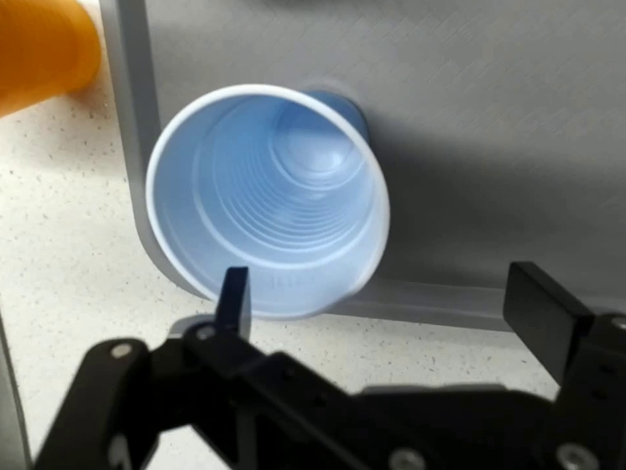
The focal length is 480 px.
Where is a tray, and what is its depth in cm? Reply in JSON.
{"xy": [529, 98], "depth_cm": 24.8}
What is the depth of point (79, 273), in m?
0.364
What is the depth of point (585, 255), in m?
0.274
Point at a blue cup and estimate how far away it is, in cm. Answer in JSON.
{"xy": [268, 194], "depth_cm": 25.8}
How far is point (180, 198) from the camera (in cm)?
19.7
